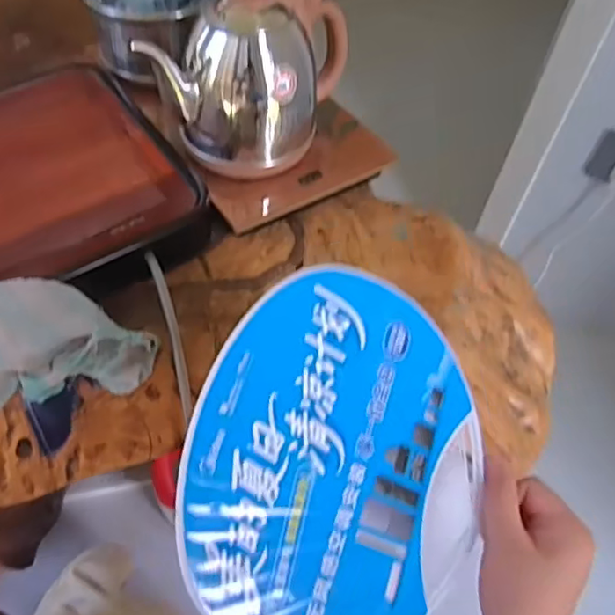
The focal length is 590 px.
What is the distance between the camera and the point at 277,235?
2.026 feet

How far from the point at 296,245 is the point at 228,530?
34.7 centimetres

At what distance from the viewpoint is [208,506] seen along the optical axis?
31.0cm

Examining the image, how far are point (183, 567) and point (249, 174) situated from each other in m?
0.42

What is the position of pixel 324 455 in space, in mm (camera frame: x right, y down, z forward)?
(9, 89, 348)

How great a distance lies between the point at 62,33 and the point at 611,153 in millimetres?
874

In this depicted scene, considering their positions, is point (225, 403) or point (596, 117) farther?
point (596, 117)

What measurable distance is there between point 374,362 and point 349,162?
358 mm

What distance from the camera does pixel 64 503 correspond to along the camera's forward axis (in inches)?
36.67

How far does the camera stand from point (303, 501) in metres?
0.34

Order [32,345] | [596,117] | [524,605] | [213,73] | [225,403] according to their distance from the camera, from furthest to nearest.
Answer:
1. [596,117]
2. [213,73]
3. [32,345]
4. [524,605]
5. [225,403]

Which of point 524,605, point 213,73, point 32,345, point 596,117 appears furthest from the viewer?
point 596,117

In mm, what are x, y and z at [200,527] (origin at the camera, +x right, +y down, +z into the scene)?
(-59, 119, 305)

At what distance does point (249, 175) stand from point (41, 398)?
0.30m

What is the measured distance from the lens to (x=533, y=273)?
1254 millimetres

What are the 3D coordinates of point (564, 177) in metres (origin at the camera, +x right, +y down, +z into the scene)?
(0.440, -0.220, 1.143)

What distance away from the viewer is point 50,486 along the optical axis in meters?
0.54

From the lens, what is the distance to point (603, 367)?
135.1 cm

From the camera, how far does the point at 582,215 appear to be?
45.94 inches

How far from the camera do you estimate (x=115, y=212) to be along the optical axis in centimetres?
54.2

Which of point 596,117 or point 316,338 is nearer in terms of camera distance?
point 316,338

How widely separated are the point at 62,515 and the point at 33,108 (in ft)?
2.12

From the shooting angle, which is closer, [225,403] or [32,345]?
[225,403]
